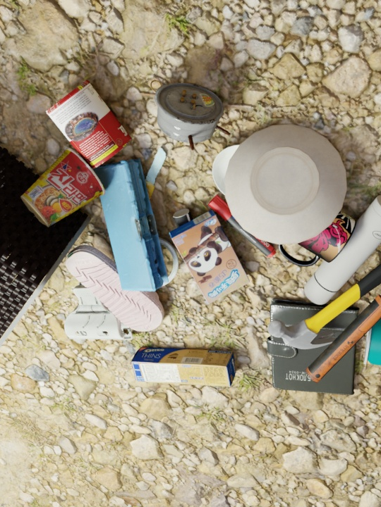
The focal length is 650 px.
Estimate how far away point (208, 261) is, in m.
1.125
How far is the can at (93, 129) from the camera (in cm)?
105.7
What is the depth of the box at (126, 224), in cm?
114.1
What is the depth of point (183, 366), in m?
1.290
